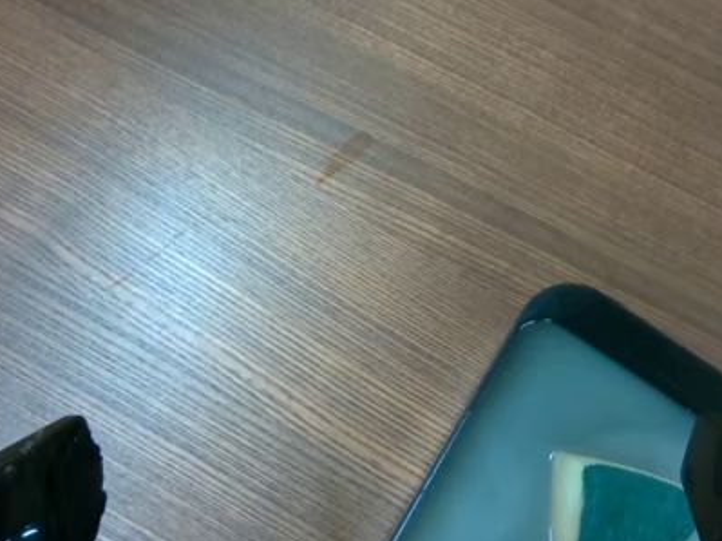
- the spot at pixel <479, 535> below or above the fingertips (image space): below
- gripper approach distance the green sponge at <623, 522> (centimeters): 8.4
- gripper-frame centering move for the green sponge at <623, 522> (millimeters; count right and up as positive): [+89, -125]
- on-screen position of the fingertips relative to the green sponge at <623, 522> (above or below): above
